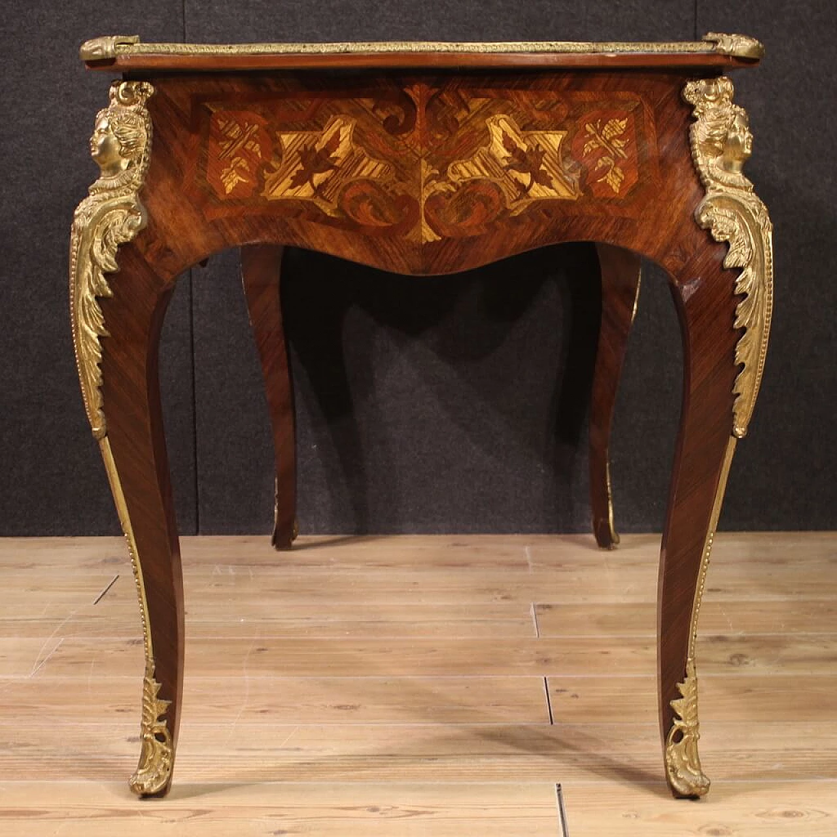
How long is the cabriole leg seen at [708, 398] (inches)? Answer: 29.4 inches
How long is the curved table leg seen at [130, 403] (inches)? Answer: 29.3 inches
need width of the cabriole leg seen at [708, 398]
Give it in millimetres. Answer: 74 millimetres
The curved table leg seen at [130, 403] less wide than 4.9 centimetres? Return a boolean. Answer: false
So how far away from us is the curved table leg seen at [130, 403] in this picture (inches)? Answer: 70.7 inches
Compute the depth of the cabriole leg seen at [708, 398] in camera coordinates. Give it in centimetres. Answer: 179.5 centimetres
